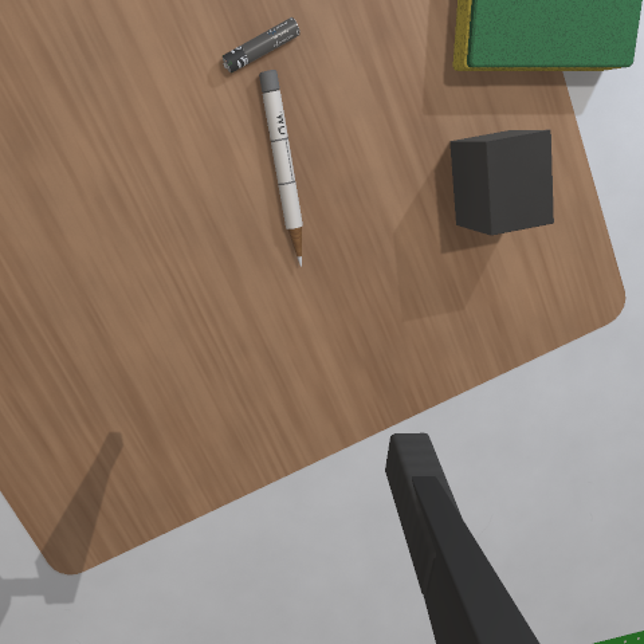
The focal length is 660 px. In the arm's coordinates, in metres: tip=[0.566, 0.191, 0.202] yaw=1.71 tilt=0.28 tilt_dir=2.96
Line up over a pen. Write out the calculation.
Pen: pixel (282, 157)
Where the gripper would land: (164, 238)
Error right in the image: about 0.069 m
Error up in the image: about 0.047 m
Image right, in the arm's axes = (cos(yaw), sin(yaw)) = (cos(1.71), sin(1.71)) = (-0.139, 0.990)
Image up, in the arm's axes = (-sin(yaw), cos(yaw)) = (-0.990, -0.139)
Move = error right * image right + error up * image up = 0.069 * (-0.139, 0.990) + 0.047 * (-0.990, -0.139) = (-0.056, 0.062) m
New position = tip + move = (0.566, 0.191) + (-0.056, 0.062) = (0.510, 0.253) m
Length of the move = sqrt((-0.056)^2 + 0.062^2) = 0.084 m
Lined up before moving (within 0.02 m)? 0.084 >= 0.02, so no
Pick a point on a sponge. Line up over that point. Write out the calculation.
Sponge: pixel (545, 35)
Where the gripper would land: (164, 238)
Error right in the image: about 0.212 m
Error up in the image: about 0.111 m
Image right, in the arm's axes = (cos(yaw), sin(yaw)) = (cos(1.71), sin(1.71)) = (-0.139, 0.990)
Image up, in the arm's axes = (-sin(yaw), cos(yaw)) = (-0.990, -0.139)
Move = error right * image right + error up * image up = 0.212 * (-0.139, 0.990) + 0.111 * (-0.990, -0.139) = (-0.139, 0.194) m
New position = tip + move = (0.566, 0.191) + (-0.139, 0.194) = (0.427, 0.385) m
Length of the move = sqrt((-0.139)^2 + 0.194^2) = 0.239 m
Lined up before moving (within 0.02 m)? 0.239 >= 0.02, so no
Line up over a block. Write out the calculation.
Block: pixel (503, 181)
Where the gripper would land: (164, 238)
Error right in the image: about 0.185 m
Error up in the image: about 0.034 m
Image right, in the arm's axes = (cos(yaw), sin(yaw)) = (cos(1.71), sin(1.71)) = (-0.139, 0.990)
Image up, in the arm's axes = (-sin(yaw), cos(yaw)) = (-0.990, -0.139)
Move = error right * image right + error up * image up = 0.185 * (-0.139, 0.990) + 0.034 * (-0.990, -0.139) = (-0.059, 0.178) m
New position = tip + move = (0.566, 0.191) + (-0.059, 0.178) = (0.507, 0.369) m
Length of the move = sqrt((-0.059)^2 + 0.178^2) = 0.188 m
Lined up before moving (within 0.02 m)? 0.188 >= 0.02, so no
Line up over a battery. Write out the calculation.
Battery: pixel (260, 44)
Where the gripper would land: (164, 238)
Error right in the image: about 0.056 m
Error up in the image: about 0.107 m
Image right, in the arm's axes = (cos(yaw), sin(yaw)) = (cos(1.71), sin(1.71)) = (-0.139, 0.990)
Image up, in the arm's axes = (-sin(yaw), cos(yaw)) = (-0.990, -0.139)
Move = error right * image right + error up * image up = 0.056 * (-0.139, 0.990) + 0.107 * (-0.990, -0.139) = (-0.114, 0.041) m
New position = tip + move = (0.566, 0.191) + (-0.114, 0.041) = (0.452, 0.232) m
Length of the move = sqrt((-0.114)^2 + 0.041^2) = 0.121 m
Lined up before moving (within 0.02 m)? 0.121 >= 0.02, so no
